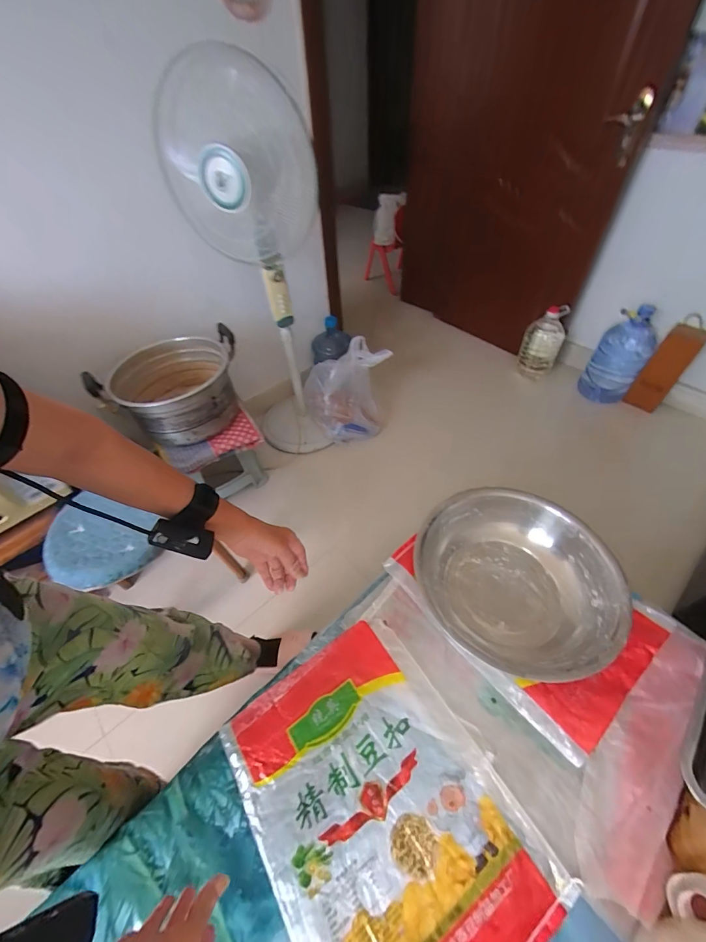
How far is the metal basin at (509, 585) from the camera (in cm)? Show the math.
Endpoints: (418, 587), (629, 587)
Real size ≈ 43.1 cm
Apparent size = 629 − 418 = 211 px
Focal length ≈ 370 px
Distance from the camera = focal length × real size ÷ apparent size = 370 × 43.1 ÷ 211 = 75.6 cm
